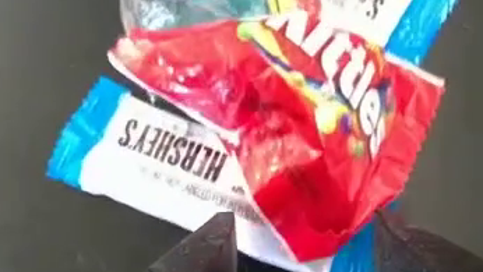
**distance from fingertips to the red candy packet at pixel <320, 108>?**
Looks like 3.2 centimeters.

